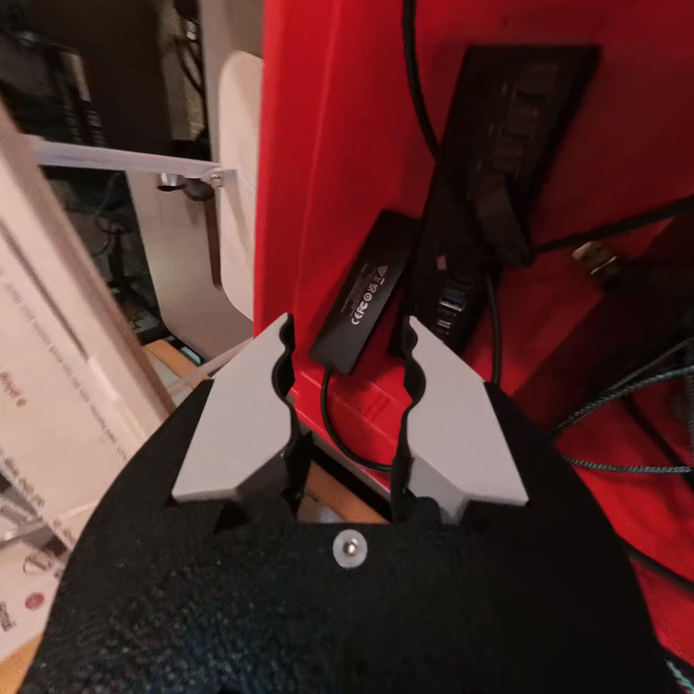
more distant of the larger black hub located at (518, 123) / the spot at pixel (270, 389): The larger black hub located at (518, 123).
the spot at pixel (274, 43) or the slim black USB hub located at (363, 300) farther away: The slim black USB hub located at (363, 300).
distance camera to the red bin located at (318, 157): 13 cm.
the spot at pixel (452, 192) range from camera: 15 cm.
camera range to the spot at pixel (2, 376): 13 cm.
the spot at pixel (91, 96) camera depth: 27 cm.
the spot at pixel (159, 495) z-depth: 6 cm.
distance from camera to the spot at pixel (342, 292): 19 cm.
